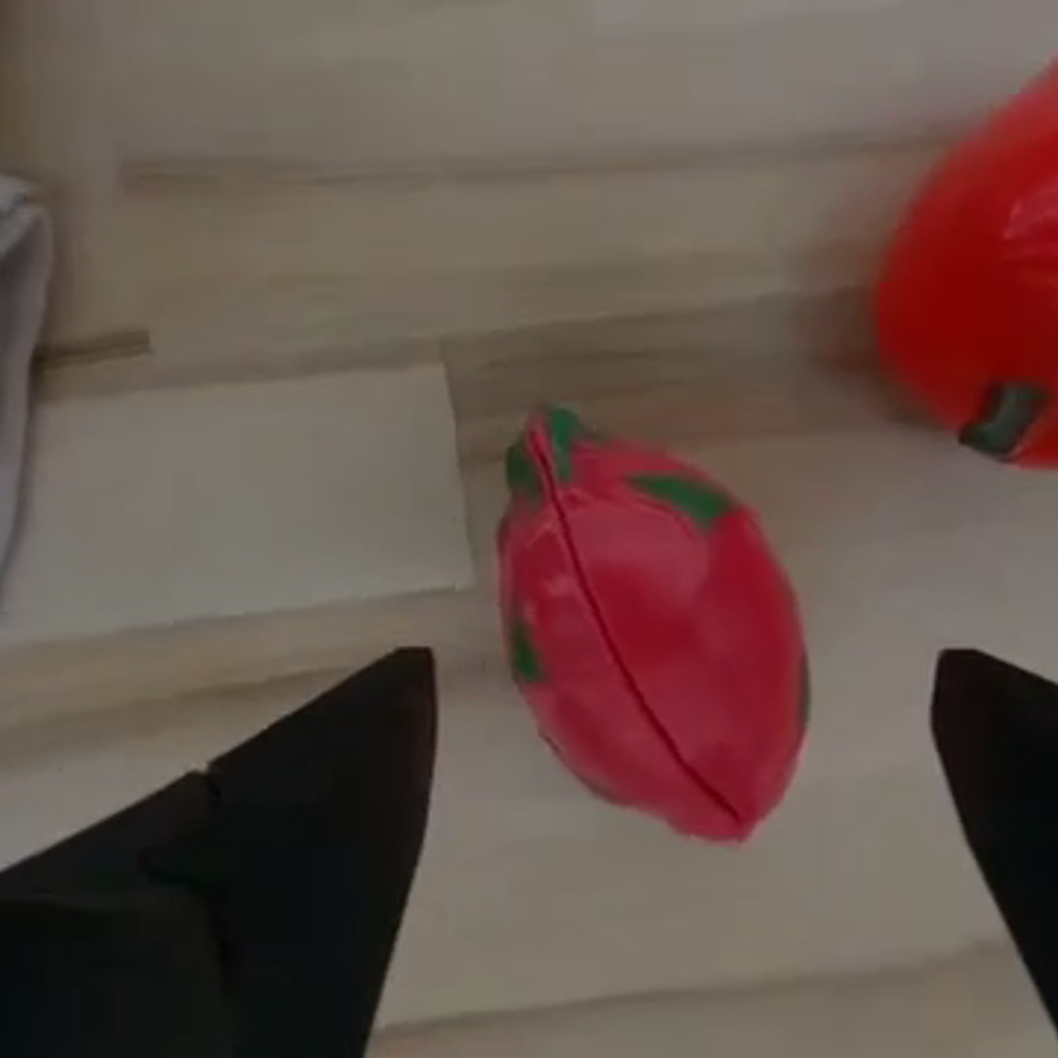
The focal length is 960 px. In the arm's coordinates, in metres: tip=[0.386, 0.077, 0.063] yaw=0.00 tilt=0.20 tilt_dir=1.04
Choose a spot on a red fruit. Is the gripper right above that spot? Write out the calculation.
Red fruit: pixel (645, 592)
Going straight down, the gripper lands at: (657, 643)
Offset right in the picture ≈ -0.002 m
Offset up in the picture ≈ 0.007 m
Picture right, in the arm's axes = (cos(yaw), sin(yaw)) = (cos(0.00), sin(0.00)) = (1.000, 0.000)
Picture up, in the arm's axes = (-sin(yaw), cos(yaw)) = (0.000, 1.000)
Move = offset right × picture right + offset up × picture up = -0.002 × (1.000, 0.000) + 0.007 × (0.000, 1.000) = (-0.002, 0.007) m
Goal = tip + move = (0.386, 0.077) + (-0.002, 0.007) = (0.384, 0.084) m
Length of the move = √((-0.002)² + 0.007²) = 0.007 m
Lined up (within 0.02 m)? 0.007 < 0.02, so yes
